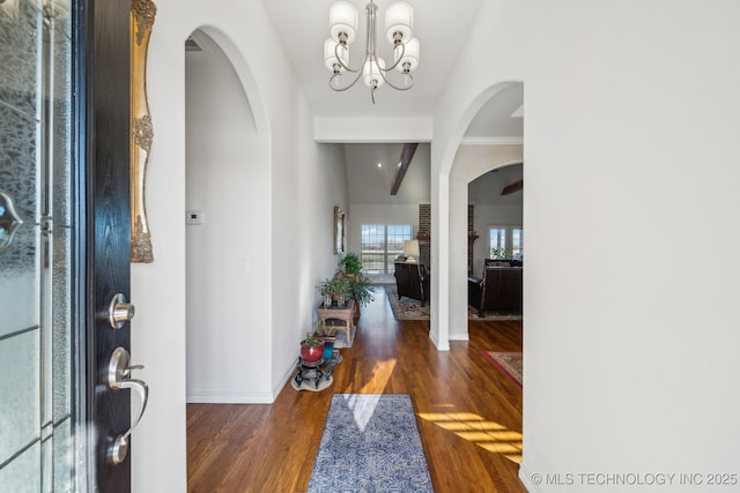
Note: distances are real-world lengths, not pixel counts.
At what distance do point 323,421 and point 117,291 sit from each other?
1829 millimetres

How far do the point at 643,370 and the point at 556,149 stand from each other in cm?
92

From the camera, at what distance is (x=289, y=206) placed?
9.59 feet

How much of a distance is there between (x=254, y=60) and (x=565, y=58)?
1.83 meters

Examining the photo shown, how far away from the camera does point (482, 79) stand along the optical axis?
2152 mm

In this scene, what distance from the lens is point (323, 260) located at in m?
4.79

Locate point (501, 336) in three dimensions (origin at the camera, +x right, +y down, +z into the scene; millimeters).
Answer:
(1782, 1224, 4133)

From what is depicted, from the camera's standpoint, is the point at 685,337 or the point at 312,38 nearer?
the point at 685,337

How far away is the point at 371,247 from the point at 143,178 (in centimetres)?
882

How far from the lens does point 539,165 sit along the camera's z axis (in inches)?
59.2

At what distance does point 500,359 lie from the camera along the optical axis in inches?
129

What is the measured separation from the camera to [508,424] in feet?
6.91

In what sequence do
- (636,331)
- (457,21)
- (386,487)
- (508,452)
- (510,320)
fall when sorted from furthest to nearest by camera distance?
1. (510,320)
2. (457,21)
3. (508,452)
4. (386,487)
5. (636,331)

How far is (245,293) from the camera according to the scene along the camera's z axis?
2350 millimetres

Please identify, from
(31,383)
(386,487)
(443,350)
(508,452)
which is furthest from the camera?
(443,350)

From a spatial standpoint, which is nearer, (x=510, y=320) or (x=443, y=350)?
(x=443, y=350)

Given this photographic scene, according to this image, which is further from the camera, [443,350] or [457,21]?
[443,350]

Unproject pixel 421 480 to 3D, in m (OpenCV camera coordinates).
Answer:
(0.27, 1.23, 1.59)

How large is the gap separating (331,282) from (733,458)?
3471 mm

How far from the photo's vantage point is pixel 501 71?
1883 millimetres

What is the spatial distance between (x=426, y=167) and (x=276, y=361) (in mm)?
7357

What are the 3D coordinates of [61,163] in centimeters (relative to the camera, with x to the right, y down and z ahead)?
(-59, -16, 58)

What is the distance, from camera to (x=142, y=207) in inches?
40.3
